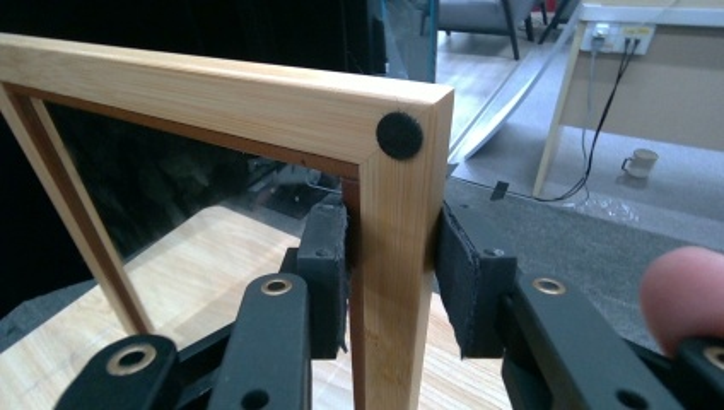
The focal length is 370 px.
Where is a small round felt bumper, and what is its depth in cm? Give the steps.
Position in the image: (402, 135)
Edges: (399, 111), (399, 159)
Apparent span = 159 - 111 = 48 px
True span ≈ 1.0 cm
Distance = focal length * true span / apparent span = 370 * 1.0 / 48 = 7.7 cm
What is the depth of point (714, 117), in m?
1.10
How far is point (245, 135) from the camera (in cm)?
10.0
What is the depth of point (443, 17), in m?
2.75
